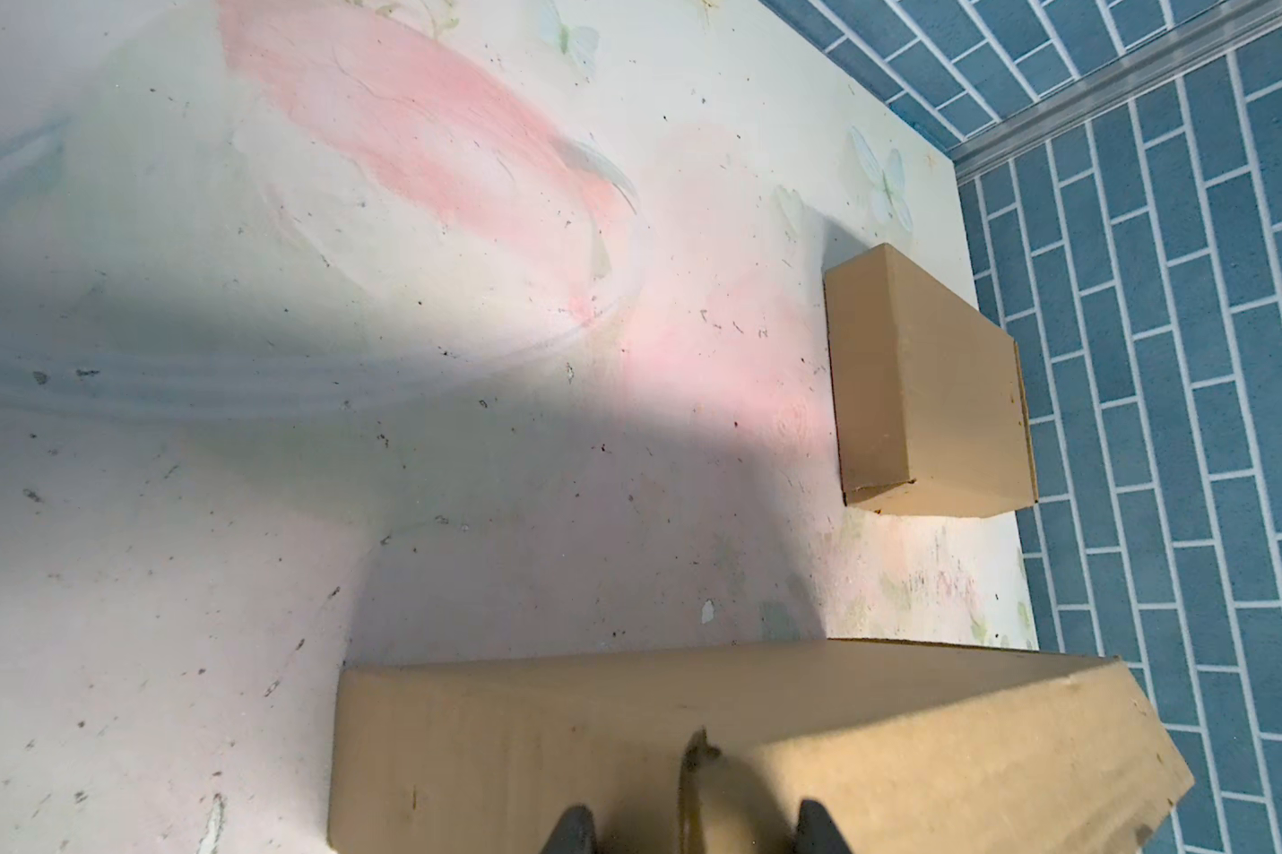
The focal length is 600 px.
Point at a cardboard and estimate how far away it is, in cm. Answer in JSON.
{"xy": [995, 773], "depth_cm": 14.7}
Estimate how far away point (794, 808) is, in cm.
9.5
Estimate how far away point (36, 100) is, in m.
0.169
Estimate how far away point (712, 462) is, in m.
0.345
